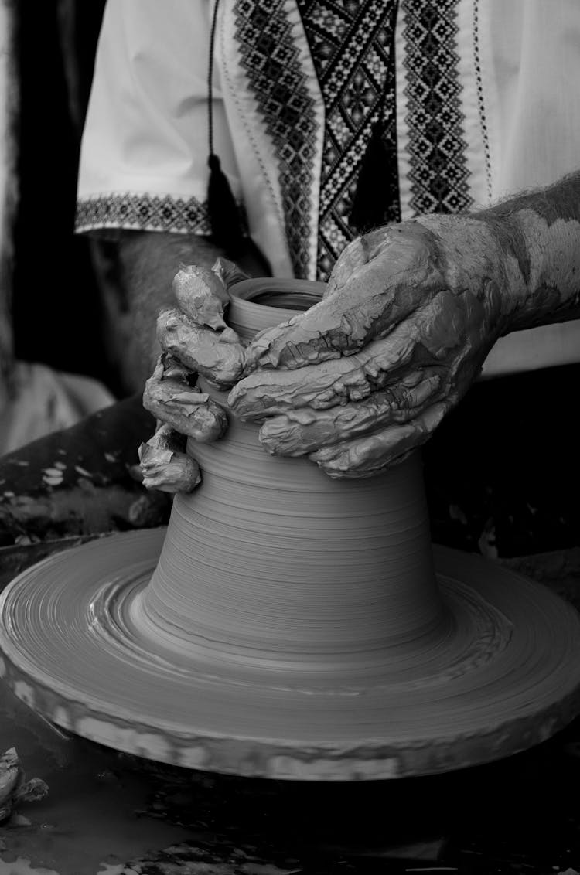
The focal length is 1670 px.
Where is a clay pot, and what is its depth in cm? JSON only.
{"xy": [293, 546], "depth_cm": 103.0}
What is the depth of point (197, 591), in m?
1.060
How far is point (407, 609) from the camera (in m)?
1.069
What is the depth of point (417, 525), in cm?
107.8
